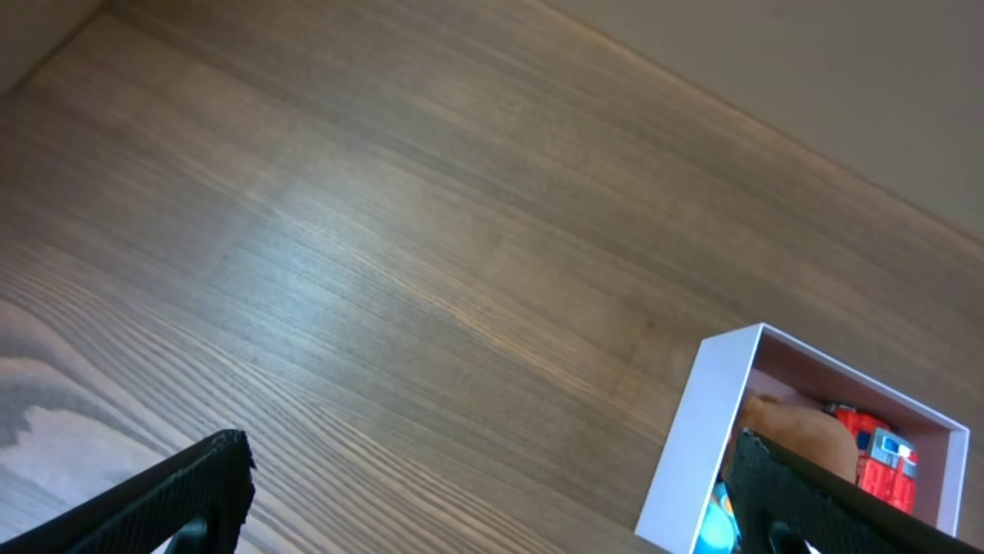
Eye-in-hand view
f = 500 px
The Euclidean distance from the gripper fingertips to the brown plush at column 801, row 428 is 40.5 centimeters.
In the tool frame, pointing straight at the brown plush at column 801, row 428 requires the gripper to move down.
